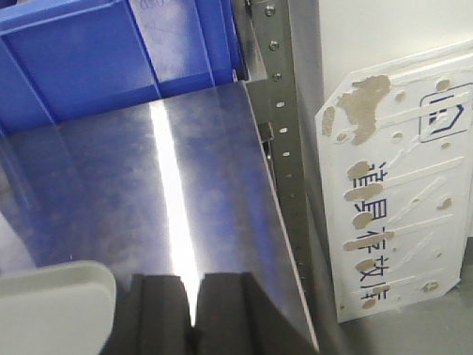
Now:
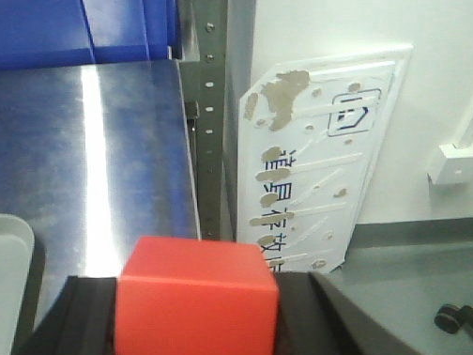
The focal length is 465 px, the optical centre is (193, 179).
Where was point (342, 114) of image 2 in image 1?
[433, 116]
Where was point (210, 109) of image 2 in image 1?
[284, 130]
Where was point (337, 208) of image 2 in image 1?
[443, 221]
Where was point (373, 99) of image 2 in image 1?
[468, 94]
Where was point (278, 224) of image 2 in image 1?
[377, 246]
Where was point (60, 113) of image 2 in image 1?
[132, 151]
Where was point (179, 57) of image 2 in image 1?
[245, 78]
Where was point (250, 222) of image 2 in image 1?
[344, 246]
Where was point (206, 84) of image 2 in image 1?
[277, 105]
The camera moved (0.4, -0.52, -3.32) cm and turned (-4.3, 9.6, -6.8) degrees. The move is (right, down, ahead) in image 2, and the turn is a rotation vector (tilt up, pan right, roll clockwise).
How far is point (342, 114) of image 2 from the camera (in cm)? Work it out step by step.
Same point in image 1: (433, 116)
Lens distortion: small
Without the rotation = (433, 116) rotated by (4.3, -9.6, 6.8) degrees = (351, 109)
Parallax in x = 351 - 342 = 9 px, too small to triangulate
Depth ≈ 92.0 cm
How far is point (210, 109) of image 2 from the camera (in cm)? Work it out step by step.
Same point in image 1: (284, 130)
Lens distortion: small
Without the rotation = (284, 130) rotated by (4.3, -9.6, 6.8) degrees = (213, 102)
Parallax in y = 102 - 109 = -7 px, too small to triangulate
Depth ≈ 80.0 cm
